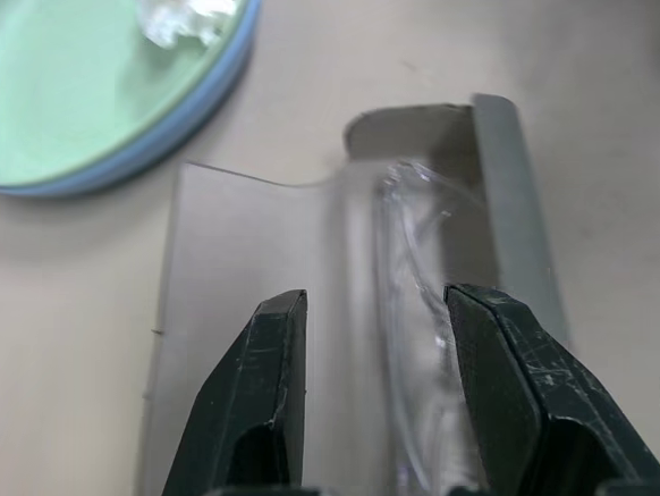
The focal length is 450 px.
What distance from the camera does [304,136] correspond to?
0.606 ft

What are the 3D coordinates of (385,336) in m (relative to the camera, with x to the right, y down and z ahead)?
(0.018, 0.029, 0.146)

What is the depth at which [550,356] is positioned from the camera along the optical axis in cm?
6.9

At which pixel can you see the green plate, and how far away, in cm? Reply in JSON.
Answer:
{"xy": [77, 85], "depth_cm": 24.0}

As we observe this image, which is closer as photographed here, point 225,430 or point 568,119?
point 225,430

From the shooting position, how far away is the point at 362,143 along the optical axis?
0.17 metres

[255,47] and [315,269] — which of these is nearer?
[315,269]

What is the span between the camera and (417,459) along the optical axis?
0.13 meters

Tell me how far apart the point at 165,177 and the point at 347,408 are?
0.13m

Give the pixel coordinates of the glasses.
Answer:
(414, 330)

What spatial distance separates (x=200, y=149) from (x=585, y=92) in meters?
0.15

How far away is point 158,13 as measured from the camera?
22.5cm

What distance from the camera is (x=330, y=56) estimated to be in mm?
198

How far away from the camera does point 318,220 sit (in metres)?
0.17

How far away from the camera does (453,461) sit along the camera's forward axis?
12.4 centimetres

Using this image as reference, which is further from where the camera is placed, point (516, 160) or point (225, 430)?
point (516, 160)

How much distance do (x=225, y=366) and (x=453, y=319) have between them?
0.06 meters

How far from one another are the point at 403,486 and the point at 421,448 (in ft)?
0.04

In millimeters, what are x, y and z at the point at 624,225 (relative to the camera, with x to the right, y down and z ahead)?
(94, -7, 142)
